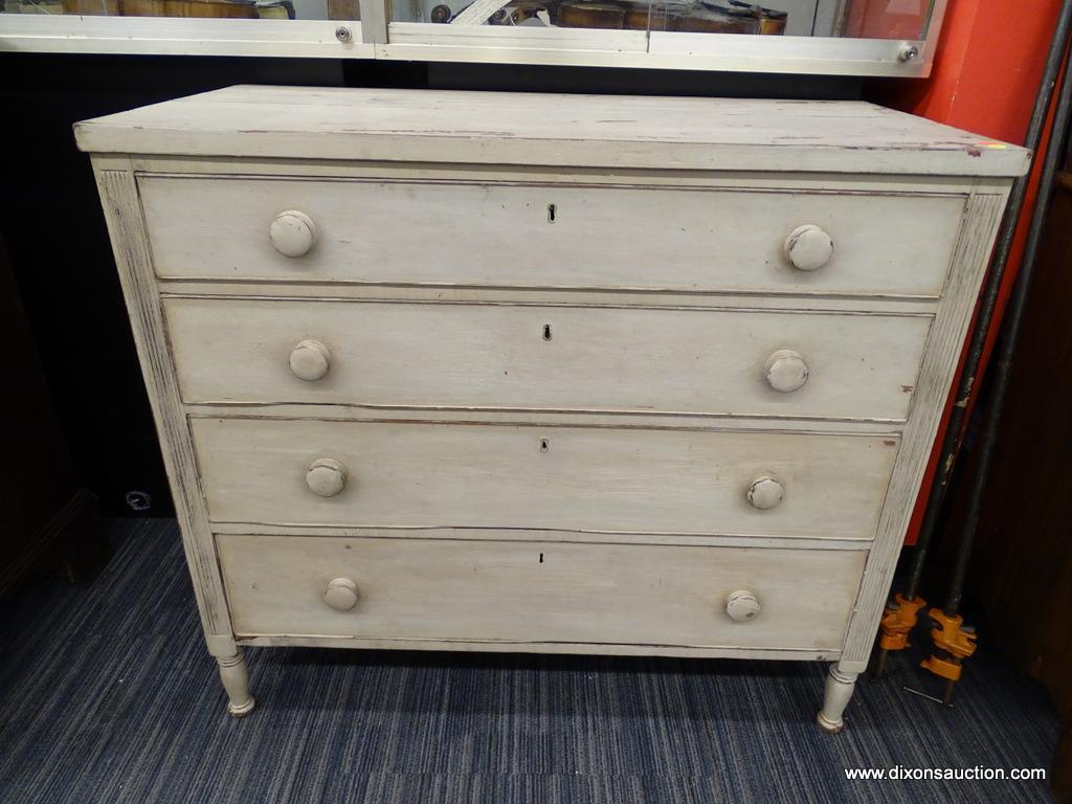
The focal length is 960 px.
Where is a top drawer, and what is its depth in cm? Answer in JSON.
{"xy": [551, 233], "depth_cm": 112.4}
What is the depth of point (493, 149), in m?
1.074
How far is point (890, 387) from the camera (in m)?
1.192
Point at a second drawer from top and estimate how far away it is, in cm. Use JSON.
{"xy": [544, 357], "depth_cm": 119.3}
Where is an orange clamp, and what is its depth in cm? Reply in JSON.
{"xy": [948, 645], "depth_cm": 149.1}
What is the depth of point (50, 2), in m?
1.467
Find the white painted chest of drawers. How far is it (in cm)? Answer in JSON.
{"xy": [545, 363], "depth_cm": 119.6}
